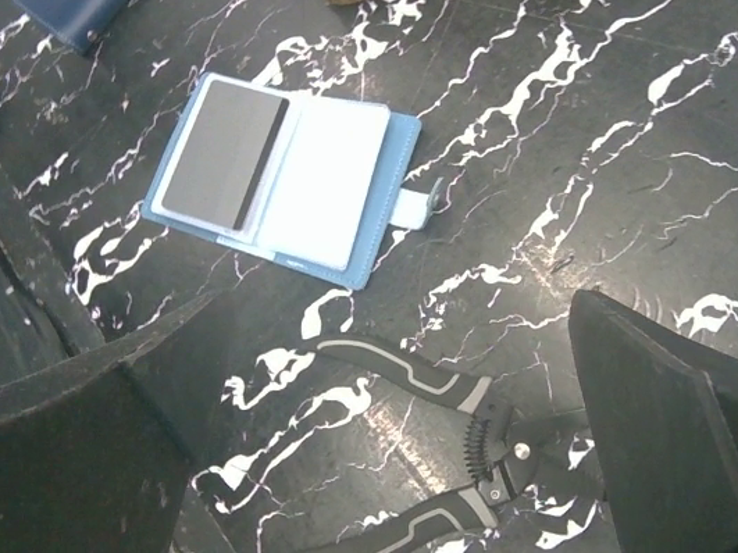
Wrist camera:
1. A person stands in front of the camera, facing it. Which of their hands, right or left, is nearer to the thin credit card at (218, 170)?
Right
2. To centre the thin credit card at (218, 170), which direction would be counterproductive to pan, left or right?
Right
